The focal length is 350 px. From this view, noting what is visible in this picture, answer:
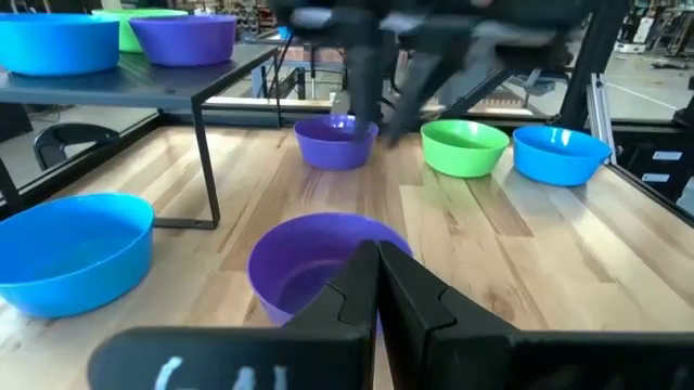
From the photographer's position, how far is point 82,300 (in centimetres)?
24.9

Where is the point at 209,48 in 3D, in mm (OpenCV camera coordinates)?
(-160, -172, 399)

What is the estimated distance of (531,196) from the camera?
0.433m

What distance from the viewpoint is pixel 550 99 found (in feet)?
9.826

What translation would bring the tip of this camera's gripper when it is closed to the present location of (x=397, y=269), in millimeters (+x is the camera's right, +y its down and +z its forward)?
(1, -2, -26)

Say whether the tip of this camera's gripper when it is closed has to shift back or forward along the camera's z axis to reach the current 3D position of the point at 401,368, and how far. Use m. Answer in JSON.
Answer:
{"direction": "back", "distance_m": 0.033}

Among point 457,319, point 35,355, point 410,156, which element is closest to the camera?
point 457,319

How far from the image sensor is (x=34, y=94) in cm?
29.8

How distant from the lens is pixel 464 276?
0.305 metres

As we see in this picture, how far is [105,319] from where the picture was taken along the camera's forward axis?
0.255 meters

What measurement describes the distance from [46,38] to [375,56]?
1.034ft

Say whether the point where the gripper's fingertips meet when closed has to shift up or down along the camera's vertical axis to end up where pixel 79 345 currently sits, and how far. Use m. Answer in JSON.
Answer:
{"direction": "down", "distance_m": 0.080}

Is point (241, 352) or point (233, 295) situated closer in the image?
point (241, 352)

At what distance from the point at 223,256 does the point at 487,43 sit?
0.269m

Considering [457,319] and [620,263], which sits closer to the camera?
[457,319]

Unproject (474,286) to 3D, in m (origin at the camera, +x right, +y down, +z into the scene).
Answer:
(0.105, 0.074, 0.295)

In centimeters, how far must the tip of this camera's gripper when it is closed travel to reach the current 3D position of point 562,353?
7.5

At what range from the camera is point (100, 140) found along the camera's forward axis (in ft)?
1.619

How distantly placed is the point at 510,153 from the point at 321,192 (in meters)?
0.318

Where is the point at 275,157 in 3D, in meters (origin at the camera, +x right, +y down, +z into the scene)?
(-0.108, -0.060, 0.516)

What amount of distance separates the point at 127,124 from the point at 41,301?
0.405 metres

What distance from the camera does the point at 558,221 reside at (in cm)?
38.6

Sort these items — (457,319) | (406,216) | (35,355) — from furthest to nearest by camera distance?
(406,216) > (35,355) > (457,319)

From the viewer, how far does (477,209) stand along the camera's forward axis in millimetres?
402

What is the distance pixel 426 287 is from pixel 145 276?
295 millimetres

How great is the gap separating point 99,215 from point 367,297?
0.345m

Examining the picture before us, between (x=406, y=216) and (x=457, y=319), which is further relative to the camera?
(x=406, y=216)
